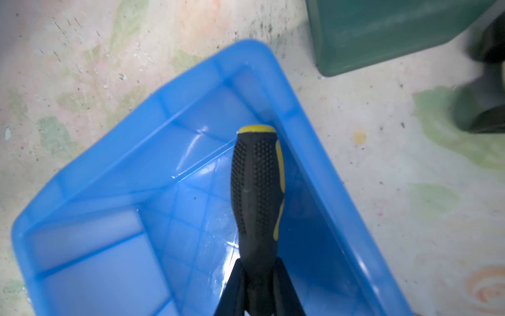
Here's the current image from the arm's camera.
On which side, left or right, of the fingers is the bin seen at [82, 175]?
In the photo, the bin seen at [82, 175] is found to the left of the gripper.
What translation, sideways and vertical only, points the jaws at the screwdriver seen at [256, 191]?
The lateral and vertical move bringing the gripper in line with the screwdriver seen at [256, 191] is 1 mm to the right and 50 mm up.
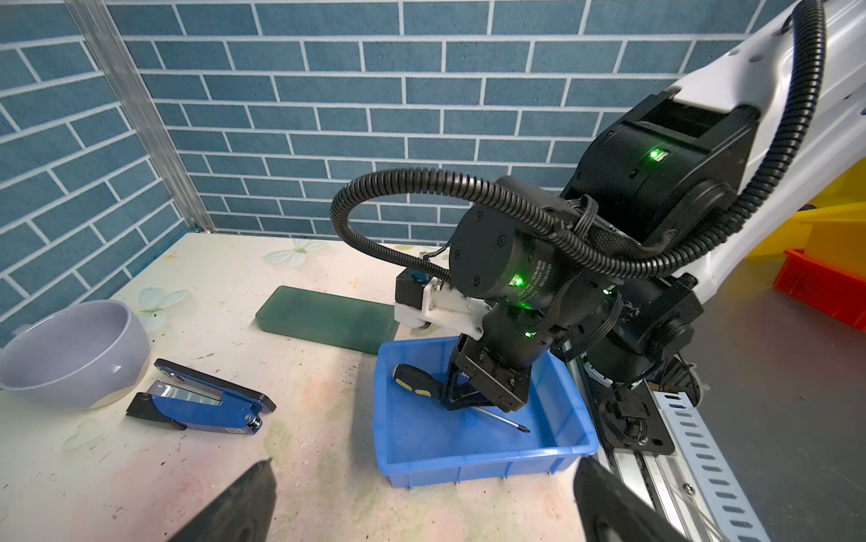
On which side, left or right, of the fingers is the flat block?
In the photo, the flat block is found to the left of the gripper.
